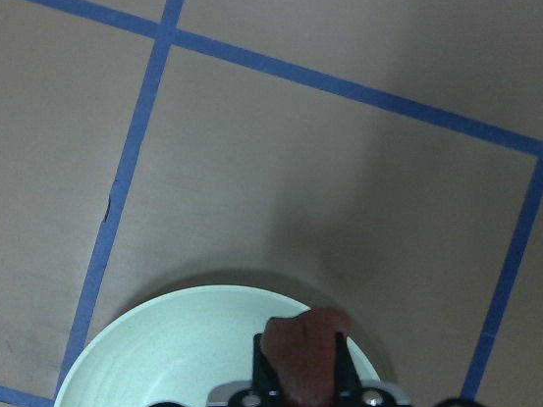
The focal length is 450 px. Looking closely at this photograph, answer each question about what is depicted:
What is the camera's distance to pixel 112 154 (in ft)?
0.889

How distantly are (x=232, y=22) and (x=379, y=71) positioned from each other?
9.2 centimetres

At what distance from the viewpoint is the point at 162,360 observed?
0.906ft

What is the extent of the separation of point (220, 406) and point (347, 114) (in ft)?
0.641

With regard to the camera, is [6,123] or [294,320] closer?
[294,320]

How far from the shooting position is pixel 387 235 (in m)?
0.277

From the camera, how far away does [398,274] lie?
279 mm

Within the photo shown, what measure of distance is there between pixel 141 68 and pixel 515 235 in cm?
24.7

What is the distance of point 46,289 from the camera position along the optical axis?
0.907ft

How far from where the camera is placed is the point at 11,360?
0.279 m

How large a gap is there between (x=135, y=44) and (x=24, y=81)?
0.070 m

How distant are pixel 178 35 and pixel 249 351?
0.195 m

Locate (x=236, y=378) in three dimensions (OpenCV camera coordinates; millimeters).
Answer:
(-22, 107, 279)

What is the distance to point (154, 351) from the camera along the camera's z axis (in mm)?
274

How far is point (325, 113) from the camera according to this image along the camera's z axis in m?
0.271

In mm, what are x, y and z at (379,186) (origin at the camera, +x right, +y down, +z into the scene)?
(65, -10, 275)

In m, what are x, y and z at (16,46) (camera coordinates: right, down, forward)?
(-0.152, -0.093, 0.266)

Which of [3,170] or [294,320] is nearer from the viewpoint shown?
[294,320]

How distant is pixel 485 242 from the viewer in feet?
0.913

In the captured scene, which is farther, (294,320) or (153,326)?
(153,326)
